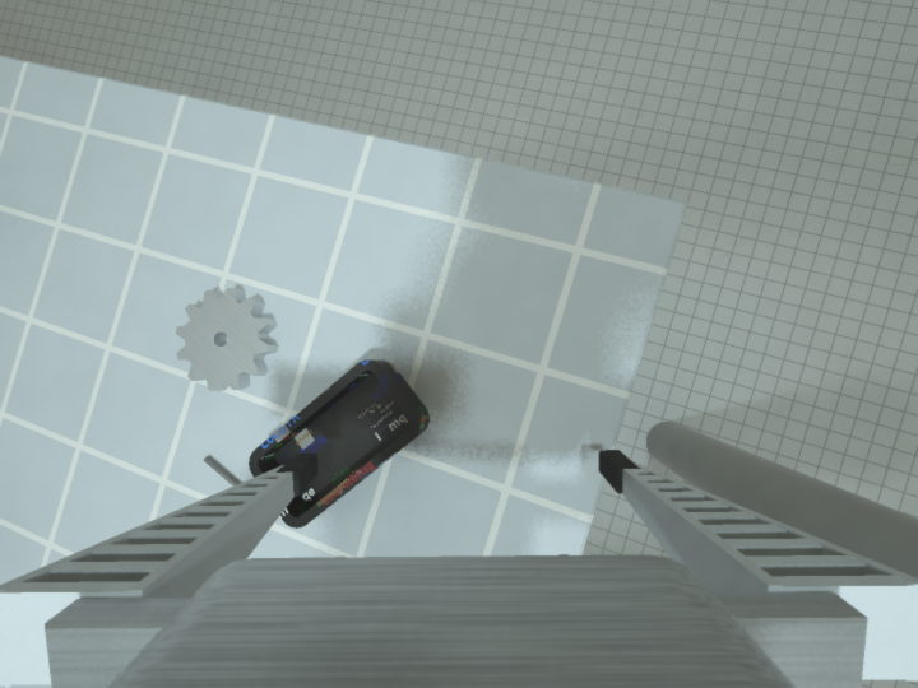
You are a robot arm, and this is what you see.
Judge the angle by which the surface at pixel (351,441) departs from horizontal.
0 deg
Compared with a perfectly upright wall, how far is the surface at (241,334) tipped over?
90 deg
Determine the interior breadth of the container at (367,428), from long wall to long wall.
2.9 cm
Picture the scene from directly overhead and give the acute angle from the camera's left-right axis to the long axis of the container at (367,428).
39 deg
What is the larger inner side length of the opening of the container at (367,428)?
6.3 cm
